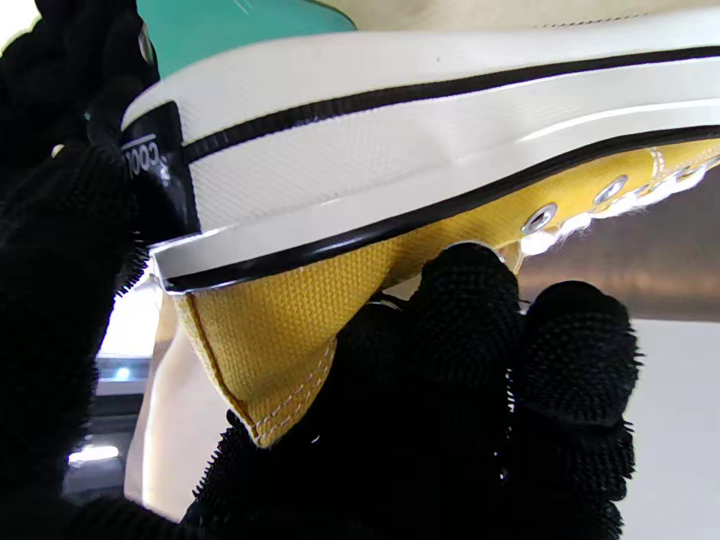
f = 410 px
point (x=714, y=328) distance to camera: 338 mm.
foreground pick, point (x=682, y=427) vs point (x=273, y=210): Point (x=273, y=210).
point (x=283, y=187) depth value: 79 mm.
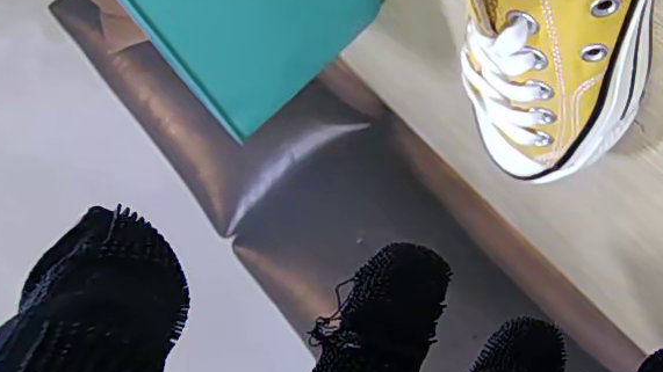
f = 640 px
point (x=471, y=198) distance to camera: 625 mm.
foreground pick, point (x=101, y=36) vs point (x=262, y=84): Point (x=262, y=84).
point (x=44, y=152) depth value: 750 mm.
